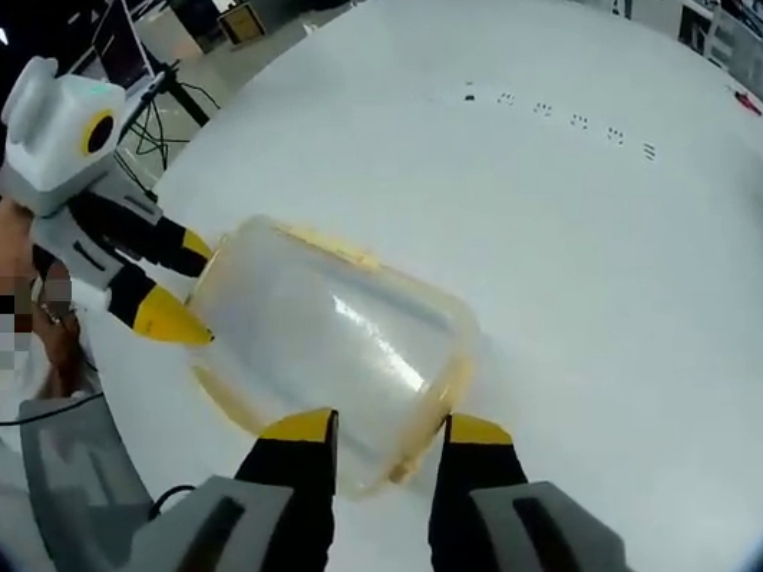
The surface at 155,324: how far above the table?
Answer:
About 11.4 cm
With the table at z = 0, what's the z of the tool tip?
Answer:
About 6.5 cm
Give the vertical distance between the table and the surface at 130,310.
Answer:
About 12.8 cm
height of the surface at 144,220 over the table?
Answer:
About 12.2 cm
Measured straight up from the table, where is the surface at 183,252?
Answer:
About 8.5 cm
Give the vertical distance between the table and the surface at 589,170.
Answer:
About 0.0 cm
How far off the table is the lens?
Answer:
About 20.2 cm
